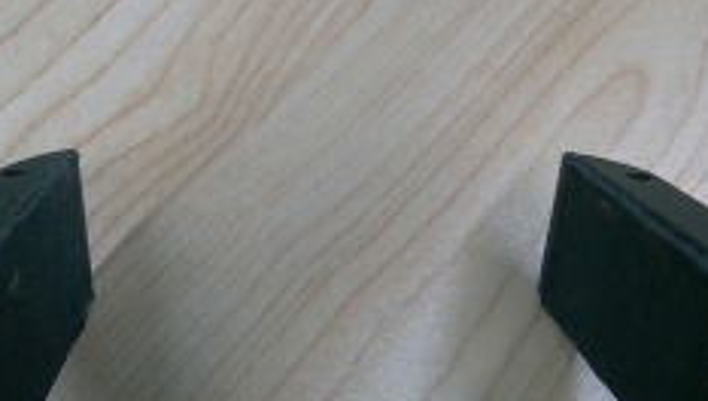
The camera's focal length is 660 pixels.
[request] Distance from camera: which is greater, the surface at <688, 71> or the surface at <268, 235>?
[reply] the surface at <688, 71>
[request] Estimate how far from the lens the surface at <34, 338> is.
[reply] 74 millimetres
[request] The surface at <402, 19> farther than the surface at <624, 356> by?
[reply] 54 millimetres
